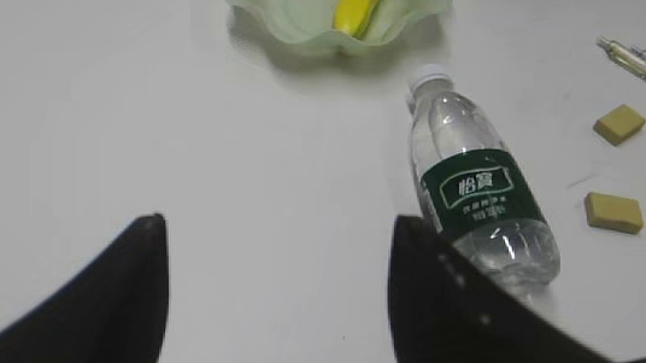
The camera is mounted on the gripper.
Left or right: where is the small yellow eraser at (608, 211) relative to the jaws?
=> I'm going with right.
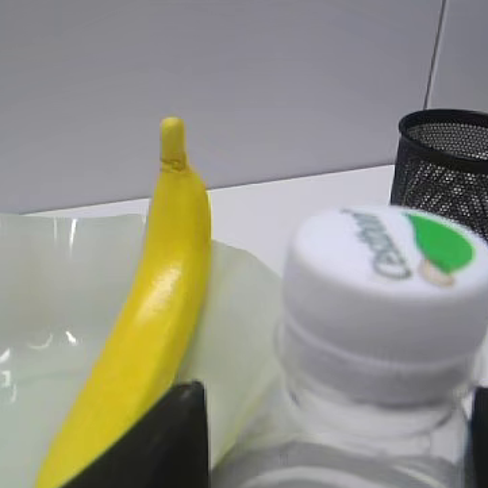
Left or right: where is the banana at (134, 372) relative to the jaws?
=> I'm going with left.
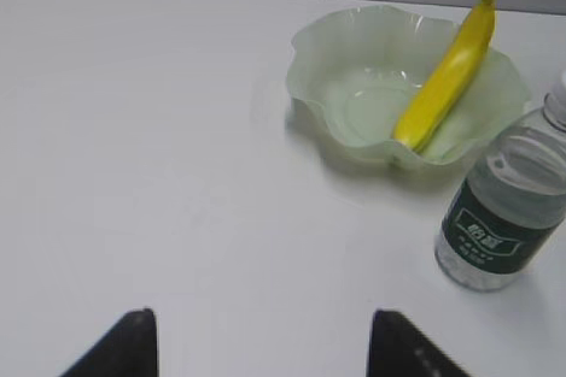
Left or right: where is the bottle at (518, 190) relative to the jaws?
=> I'm going with right.
